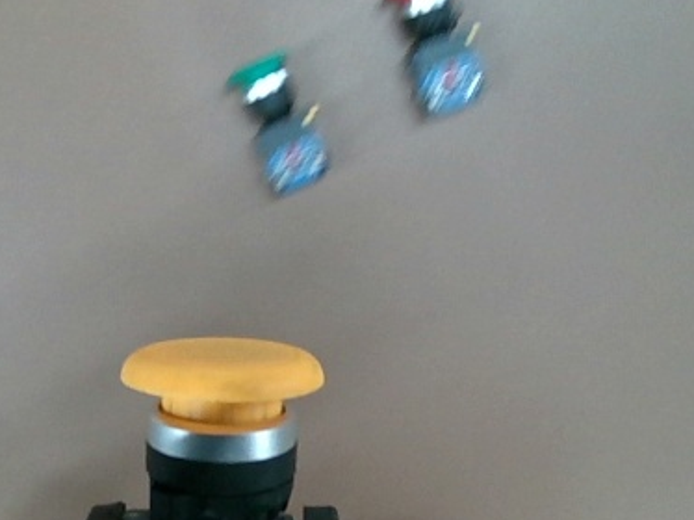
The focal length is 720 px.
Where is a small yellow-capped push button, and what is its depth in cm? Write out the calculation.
Pixel: (225, 381)
Edge pixels: (125, 383), (321, 383)
Size in the image = 321 − 125 = 196 px
True size ≈ 4.3 cm
Distance = focal length × true size ÷ size in the image = 720 × 4.3 ÷ 196 = 15.8 cm
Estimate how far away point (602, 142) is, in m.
0.44
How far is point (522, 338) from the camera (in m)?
0.47
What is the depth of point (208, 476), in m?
0.14
